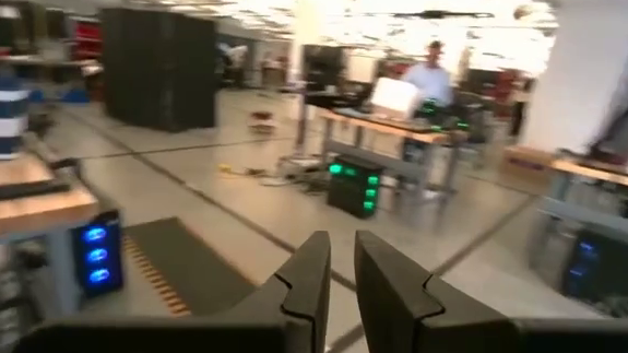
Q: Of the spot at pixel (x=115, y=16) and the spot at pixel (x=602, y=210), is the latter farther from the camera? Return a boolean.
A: false
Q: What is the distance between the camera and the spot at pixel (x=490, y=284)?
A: 2.27m
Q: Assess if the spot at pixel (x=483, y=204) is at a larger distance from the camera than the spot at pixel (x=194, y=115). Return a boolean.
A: false
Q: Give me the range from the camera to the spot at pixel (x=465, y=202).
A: 3.64m
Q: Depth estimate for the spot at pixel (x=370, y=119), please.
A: 2.97m
